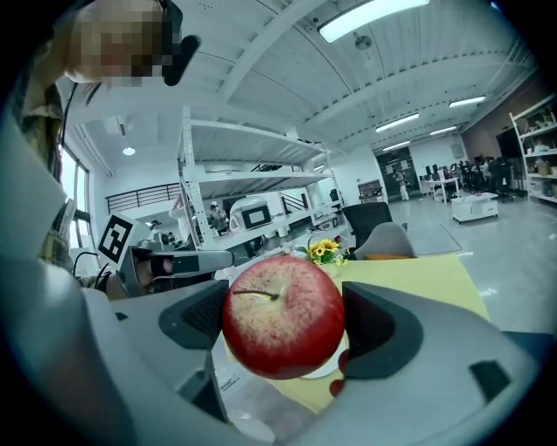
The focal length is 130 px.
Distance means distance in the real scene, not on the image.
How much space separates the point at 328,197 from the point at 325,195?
185 millimetres

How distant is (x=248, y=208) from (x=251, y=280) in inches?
38.46

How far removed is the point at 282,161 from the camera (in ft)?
6.642

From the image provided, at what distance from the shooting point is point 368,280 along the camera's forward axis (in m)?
0.430

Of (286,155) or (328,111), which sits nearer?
(286,155)

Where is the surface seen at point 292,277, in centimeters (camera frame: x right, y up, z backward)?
(0.7, -3.6, -7.5)

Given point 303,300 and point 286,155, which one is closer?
point 303,300

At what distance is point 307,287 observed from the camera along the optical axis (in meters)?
0.068

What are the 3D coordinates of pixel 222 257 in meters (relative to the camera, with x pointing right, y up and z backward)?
(-0.080, -0.052, -0.163)

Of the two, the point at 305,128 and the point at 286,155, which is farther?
the point at 305,128

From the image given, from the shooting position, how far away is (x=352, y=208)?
46.83 inches

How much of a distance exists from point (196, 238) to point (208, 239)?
57.2cm

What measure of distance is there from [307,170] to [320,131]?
5.899ft

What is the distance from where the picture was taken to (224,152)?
1.219 m

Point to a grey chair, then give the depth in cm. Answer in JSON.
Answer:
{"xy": [386, 240], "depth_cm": 85.0}

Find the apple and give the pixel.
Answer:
(283, 314)

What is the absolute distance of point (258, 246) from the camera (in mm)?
4132

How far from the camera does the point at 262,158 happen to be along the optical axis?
67.45 inches

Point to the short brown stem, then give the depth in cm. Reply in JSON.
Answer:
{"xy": [273, 296], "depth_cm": 6.7}

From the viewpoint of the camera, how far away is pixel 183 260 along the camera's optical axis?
0.434 ft
